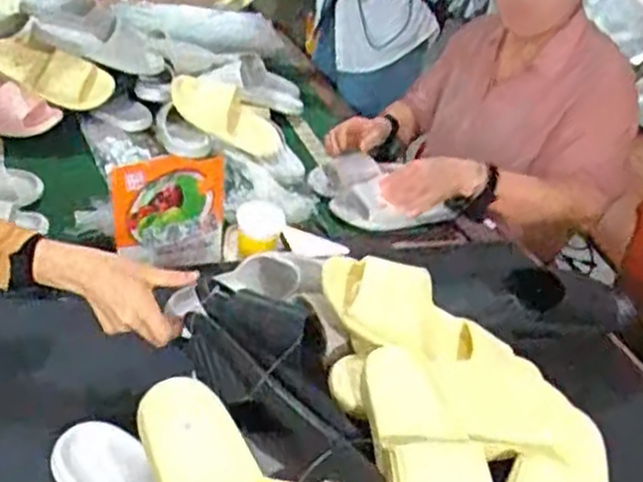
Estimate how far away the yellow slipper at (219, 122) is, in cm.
161.0
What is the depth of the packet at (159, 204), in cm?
110.4
